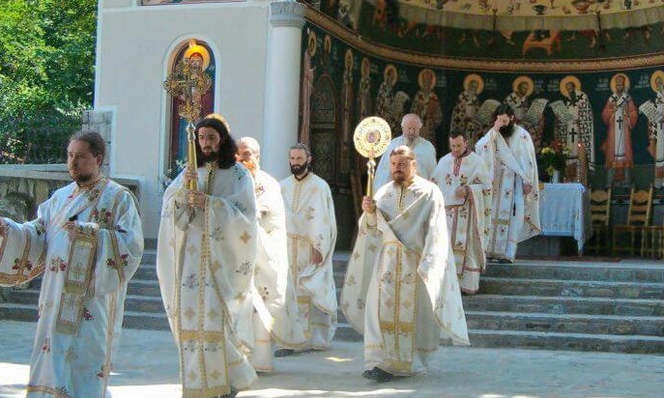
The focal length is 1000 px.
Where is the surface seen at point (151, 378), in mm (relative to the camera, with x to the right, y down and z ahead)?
(-1385, 1377, 7745)

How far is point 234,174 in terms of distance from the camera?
6.91m

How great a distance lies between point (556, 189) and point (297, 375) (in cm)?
818

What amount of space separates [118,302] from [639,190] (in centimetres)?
1273

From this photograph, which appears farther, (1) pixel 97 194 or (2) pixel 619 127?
(2) pixel 619 127

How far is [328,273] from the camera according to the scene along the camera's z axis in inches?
373

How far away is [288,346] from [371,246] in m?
1.12

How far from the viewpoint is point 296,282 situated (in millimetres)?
9420

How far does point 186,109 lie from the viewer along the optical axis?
6.58 metres

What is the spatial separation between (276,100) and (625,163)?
6797 mm

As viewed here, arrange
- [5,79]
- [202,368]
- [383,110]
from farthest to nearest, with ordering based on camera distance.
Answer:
[5,79]
[383,110]
[202,368]

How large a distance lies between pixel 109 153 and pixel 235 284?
839 centimetres

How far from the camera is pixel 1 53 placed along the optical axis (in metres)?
27.9

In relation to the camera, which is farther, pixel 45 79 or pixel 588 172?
pixel 45 79

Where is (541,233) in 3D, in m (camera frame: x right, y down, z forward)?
(3.06, 0.50, 14.41)

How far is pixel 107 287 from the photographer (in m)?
5.50

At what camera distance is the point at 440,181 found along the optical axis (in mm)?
11303

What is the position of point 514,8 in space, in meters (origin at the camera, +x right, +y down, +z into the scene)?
(3.30, -3.45, 17.82)

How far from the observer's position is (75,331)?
17.8 ft

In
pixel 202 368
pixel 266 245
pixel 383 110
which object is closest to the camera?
pixel 202 368

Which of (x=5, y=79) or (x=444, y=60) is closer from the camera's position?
(x=444, y=60)

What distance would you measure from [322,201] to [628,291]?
349 cm

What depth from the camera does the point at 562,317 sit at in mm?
9888
